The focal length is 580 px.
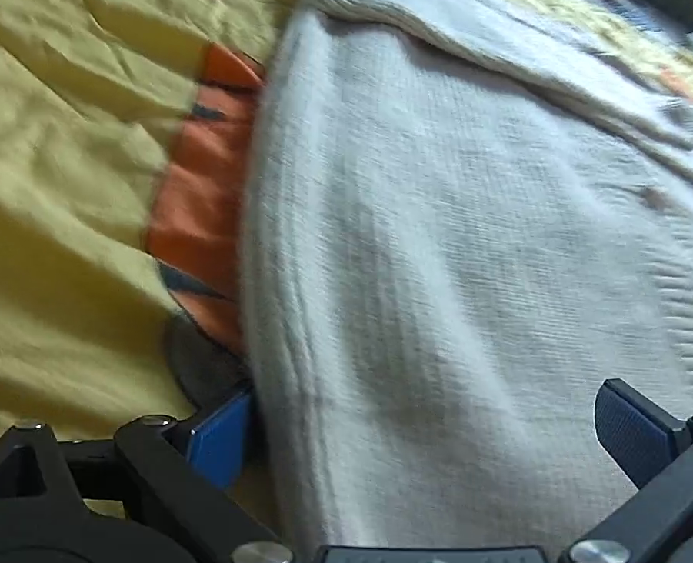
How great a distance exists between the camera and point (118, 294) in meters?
0.158

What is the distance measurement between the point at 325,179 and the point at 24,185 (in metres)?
0.109

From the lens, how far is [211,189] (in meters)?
0.202

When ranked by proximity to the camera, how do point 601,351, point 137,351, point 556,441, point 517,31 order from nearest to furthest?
point 137,351 < point 556,441 < point 601,351 < point 517,31

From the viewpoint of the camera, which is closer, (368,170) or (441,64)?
(368,170)

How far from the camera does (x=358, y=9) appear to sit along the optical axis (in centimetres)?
31.9

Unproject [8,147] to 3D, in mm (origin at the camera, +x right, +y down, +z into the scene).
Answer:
(-123, -45, 177)

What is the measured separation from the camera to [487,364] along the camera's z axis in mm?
186

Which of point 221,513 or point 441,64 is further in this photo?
point 441,64

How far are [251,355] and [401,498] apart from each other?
5.6 cm

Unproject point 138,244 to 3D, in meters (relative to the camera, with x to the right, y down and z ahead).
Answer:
(-0.067, -0.011, 0.176)

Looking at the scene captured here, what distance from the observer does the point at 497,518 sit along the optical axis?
15.1 cm

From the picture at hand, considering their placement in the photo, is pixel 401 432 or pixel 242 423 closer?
pixel 242 423

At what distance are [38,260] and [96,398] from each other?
47mm

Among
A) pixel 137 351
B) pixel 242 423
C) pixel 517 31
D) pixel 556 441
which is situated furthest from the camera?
pixel 517 31

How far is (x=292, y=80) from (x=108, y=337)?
0.142 meters

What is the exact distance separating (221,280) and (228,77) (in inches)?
4.81

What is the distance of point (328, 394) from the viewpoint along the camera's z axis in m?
0.151

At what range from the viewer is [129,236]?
0.581ft

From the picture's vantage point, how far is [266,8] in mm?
320

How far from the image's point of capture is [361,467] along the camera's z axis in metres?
0.146

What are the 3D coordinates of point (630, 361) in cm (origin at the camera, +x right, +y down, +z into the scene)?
(11.8, 3.5, 21.9)

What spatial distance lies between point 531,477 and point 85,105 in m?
0.213
